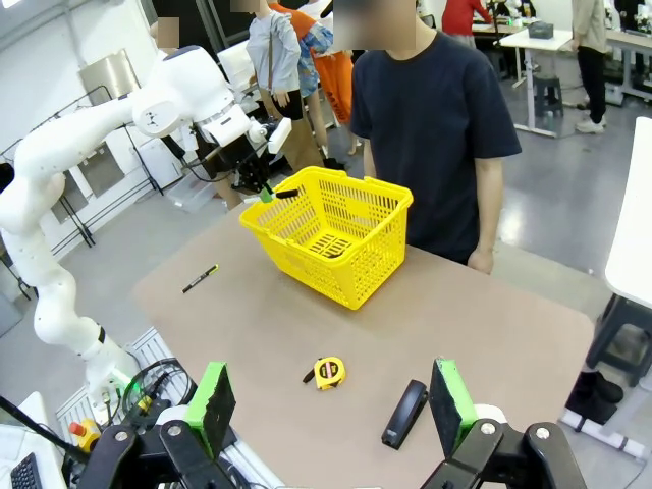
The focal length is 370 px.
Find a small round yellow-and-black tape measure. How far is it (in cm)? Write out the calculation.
Location: (329, 373)
Endpoints: (318, 387), (340, 358)
Span in pixels = √((340 − 318)² + (387 − 358)²) = 36 px
Actual span ≈ 6.9 cm
Depth = focal length × actual span ÷ span in pixels = 370 × 6.9 ÷ 36 = 70.9 cm
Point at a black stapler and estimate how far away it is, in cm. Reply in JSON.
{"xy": [402, 414], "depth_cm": 55.3}
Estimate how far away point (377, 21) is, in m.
0.619
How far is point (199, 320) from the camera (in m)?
0.920
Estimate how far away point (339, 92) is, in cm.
300.5
